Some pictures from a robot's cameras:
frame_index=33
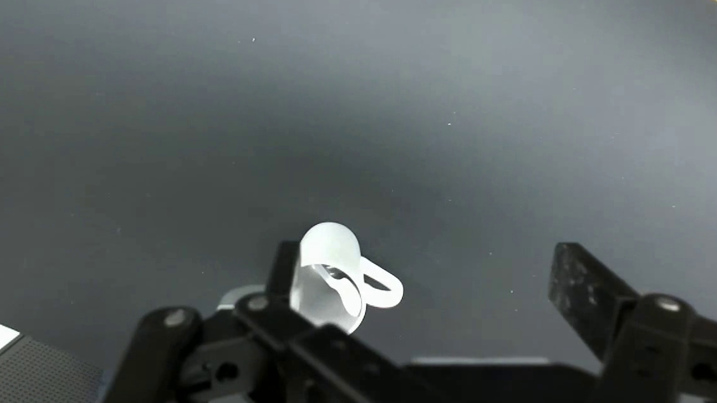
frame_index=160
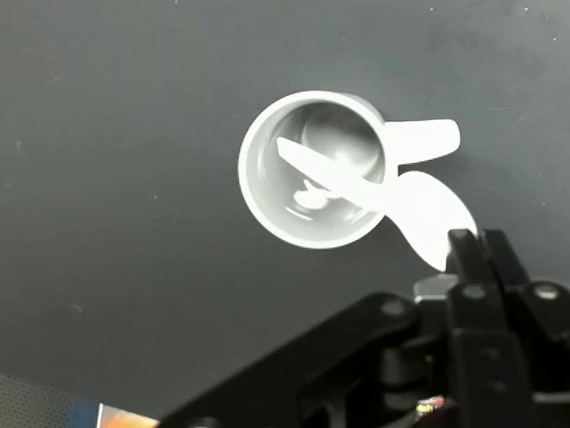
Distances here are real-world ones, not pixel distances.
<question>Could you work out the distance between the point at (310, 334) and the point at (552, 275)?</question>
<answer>That's roughly 37.4 cm.</answer>
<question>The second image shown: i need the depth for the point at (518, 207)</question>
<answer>Roughly 41.8 cm.</answer>
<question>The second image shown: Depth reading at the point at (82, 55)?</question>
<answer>45.7 cm or so.</answer>
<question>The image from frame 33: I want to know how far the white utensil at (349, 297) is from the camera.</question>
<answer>The white utensil at (349, 297) sits about 44.7 cm away.</answer>
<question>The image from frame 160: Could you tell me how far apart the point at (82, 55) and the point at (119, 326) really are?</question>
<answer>About 21.8 cm.</answer>
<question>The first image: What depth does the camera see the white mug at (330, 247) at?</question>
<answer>About 46.5 cm.</answer>
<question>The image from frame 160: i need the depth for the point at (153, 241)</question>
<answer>About 48.4 cm from the camera.</answer>
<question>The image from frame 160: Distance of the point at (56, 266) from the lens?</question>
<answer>Estimated at 50.7 cm.</answer>
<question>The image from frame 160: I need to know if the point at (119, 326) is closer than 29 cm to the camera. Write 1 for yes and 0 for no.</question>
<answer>0</answer>
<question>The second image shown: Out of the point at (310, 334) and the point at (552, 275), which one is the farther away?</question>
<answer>That would be the point at (552, 275).</answer>
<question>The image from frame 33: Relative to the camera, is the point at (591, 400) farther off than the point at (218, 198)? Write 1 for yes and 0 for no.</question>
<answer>0</answer>
